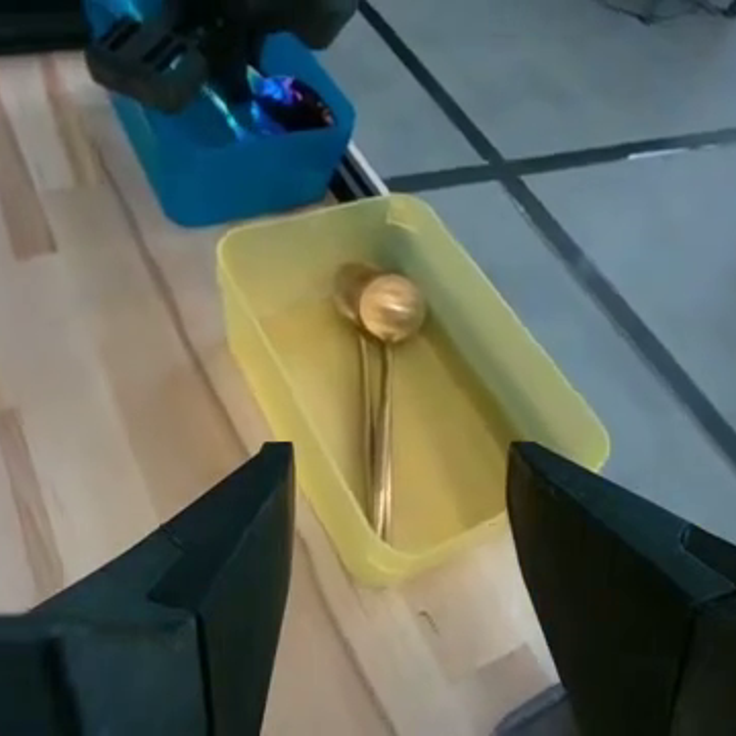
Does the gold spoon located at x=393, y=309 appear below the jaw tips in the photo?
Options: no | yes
no

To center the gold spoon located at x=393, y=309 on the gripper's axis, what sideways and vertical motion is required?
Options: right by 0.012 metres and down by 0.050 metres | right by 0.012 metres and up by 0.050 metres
right by 0.012 metres and down by 0.050 metres

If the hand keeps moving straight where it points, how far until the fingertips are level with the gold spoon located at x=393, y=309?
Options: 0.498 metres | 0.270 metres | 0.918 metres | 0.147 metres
0.270 metres

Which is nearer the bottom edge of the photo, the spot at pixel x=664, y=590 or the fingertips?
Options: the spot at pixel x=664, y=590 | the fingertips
the spot at pixel x=664, y=590

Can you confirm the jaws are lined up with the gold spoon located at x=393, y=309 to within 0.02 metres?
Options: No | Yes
No

